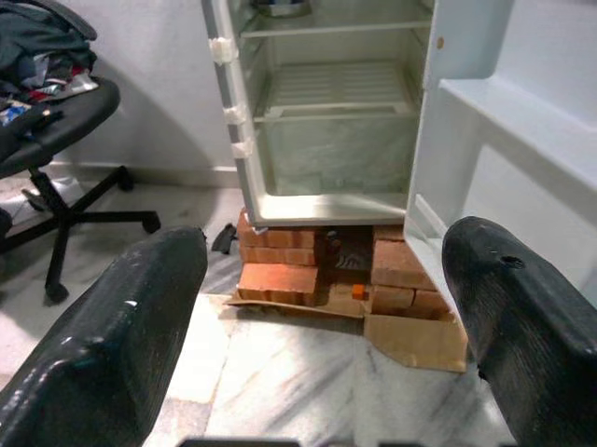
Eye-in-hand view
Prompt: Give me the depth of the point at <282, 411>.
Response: Around 80.3 cm.

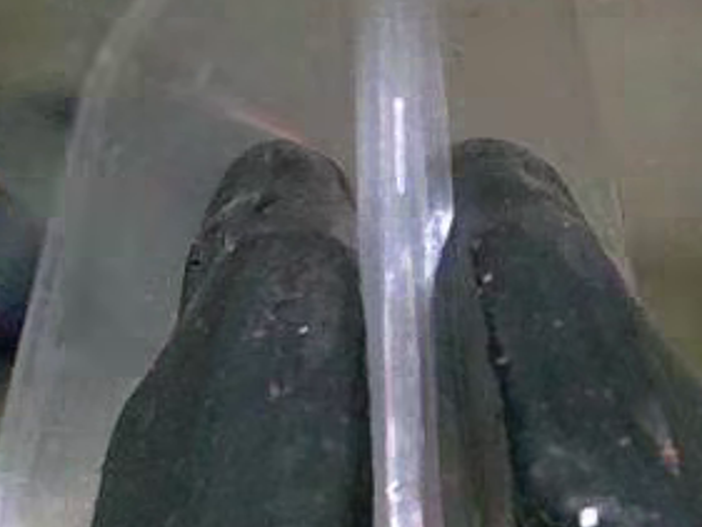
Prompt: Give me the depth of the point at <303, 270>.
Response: Around 7.2 cm.

